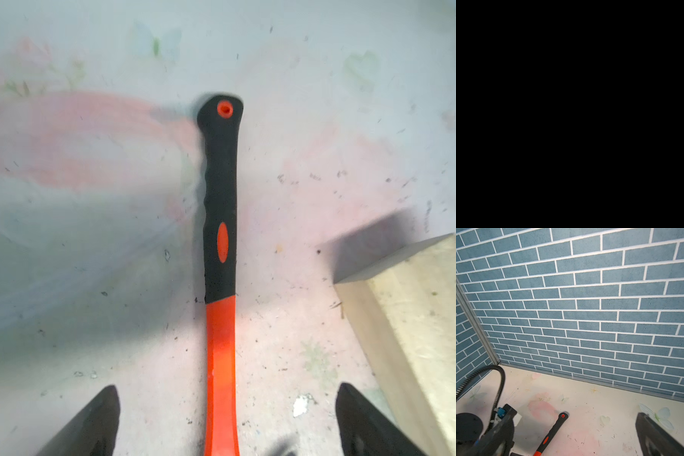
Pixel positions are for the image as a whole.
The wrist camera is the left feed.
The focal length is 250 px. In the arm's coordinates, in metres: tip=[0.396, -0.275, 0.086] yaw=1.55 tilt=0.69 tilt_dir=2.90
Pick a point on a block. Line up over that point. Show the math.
Block: pixel (442, 355)
Going straight down, the gripper lands at: (205, 350)
Gap right in the picture: about 0.145 m
Gap up in the picture: about -0.001 m
Picture right, in the arm's axes = (cos(yaw), sin(yaw)) = (cos(1.55), sin(1.55)) = (0.021, 1.000)
Picture up, in the arm's axes = (-sin(yaw), cos(yaw)) = (-1.000, 0.021)
Move = gap right * picture right + gap up * picture up = 0.145 * (0.021, 1.000) + (-0.001) * (-1.000, 0.021) = (0.004, 0.145) m
Goal = tip + move = (0.396, -0.275) + (0.004, 0.145) = (0.400, -0.130) m
Length of the move = sqrt(0.004^2 + 0.145^2) = 0.145 m
Already lined up (within 0.02 m)? 0.145 >= 0.02, so no
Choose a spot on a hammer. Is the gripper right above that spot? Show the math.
Hammer: pixel (221, 276)
Going straight down, the gripper lands at: (205, 350)
Gap right in the picture: about 0.008 m
Gap up in the picture: about 0.045 m
Picture right, in the arm's axes = (cos(yaw), sin(yaw)) = (cos(1.55), sin(1.55)) = (0.021, 1.000)
Picture up, in the arm's axes = (-sin(yaw), cos(yaw)) = (-1.000, 0.021)
Move = gap right * picture right + gap up * picture up = 0.008 * (0.021, 1.000) + 0.045 * (-1.000, 0.021) = (-0.045, 0.009) m
Goal = tip + move = (0.396, -0.275) + (-0.045, 0.009) = (0.351, -0.266) m
Length of the move = sqrt((-0.045)^2 + 0.009^2) = 0.046 m
Lined up (within 0.02 m)? 0.046 >= 0.02, so no
